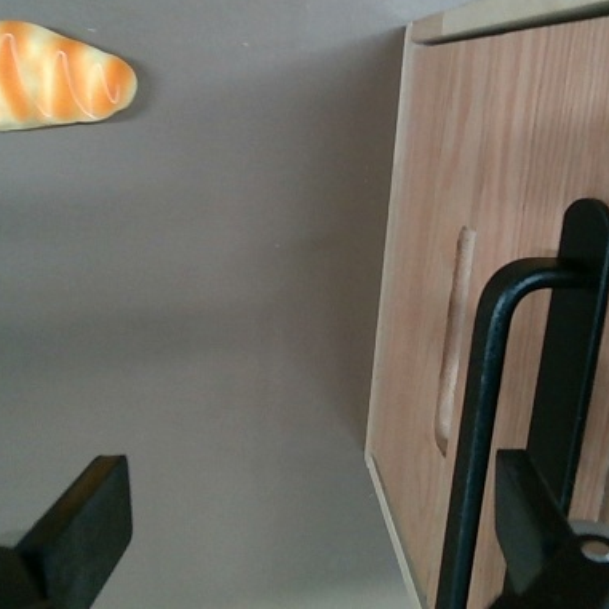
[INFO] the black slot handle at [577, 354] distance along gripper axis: 3.5 centimeters
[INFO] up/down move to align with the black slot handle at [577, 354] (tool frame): Up 0.9 centimeters
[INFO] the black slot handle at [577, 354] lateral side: Right
